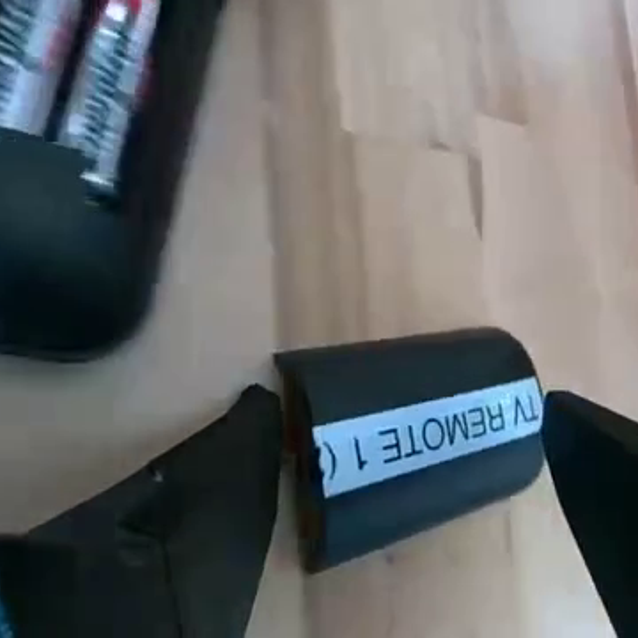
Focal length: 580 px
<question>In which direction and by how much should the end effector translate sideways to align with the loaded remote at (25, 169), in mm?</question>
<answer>55 mm left, more or less.</answer>
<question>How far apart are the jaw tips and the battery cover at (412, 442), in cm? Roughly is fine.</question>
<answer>1 cm away.</answer>
